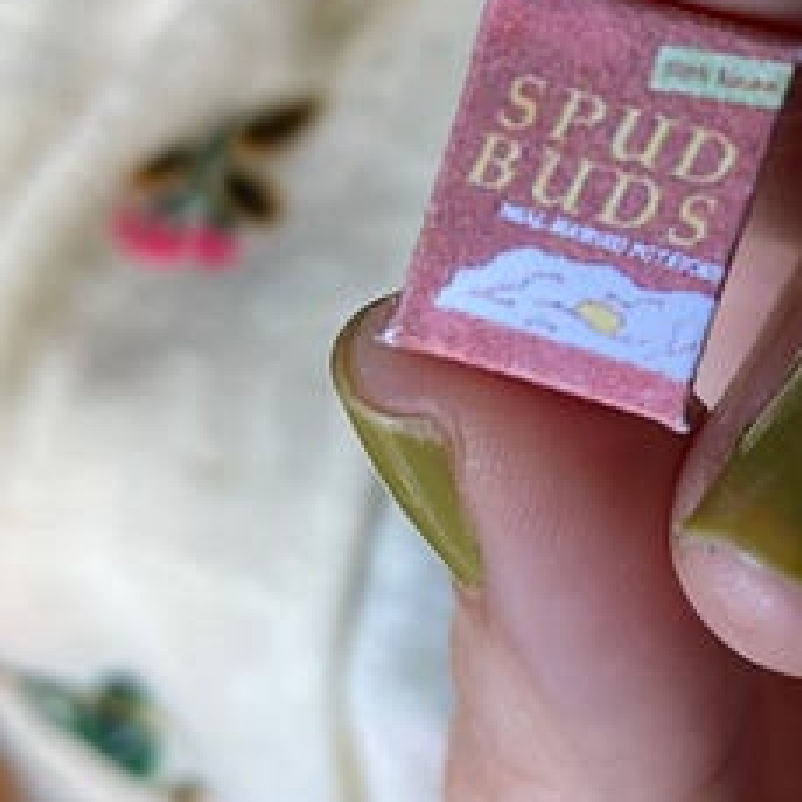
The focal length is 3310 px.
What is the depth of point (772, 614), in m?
0.174
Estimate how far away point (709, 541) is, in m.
0.174
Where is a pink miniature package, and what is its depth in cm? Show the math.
Position in the image: (593, 190)
Opposite edges: (534, 379), (656, 1)
Apparent size = sqrt((656 - 534)^2 + (379 - 1)^2) = 397 px
Physical size: about 2.1 cm
Depth = focal length * physical size / apparent size = 3310 * 2.1 / 397 = 17.5 cm
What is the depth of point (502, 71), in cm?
17.6
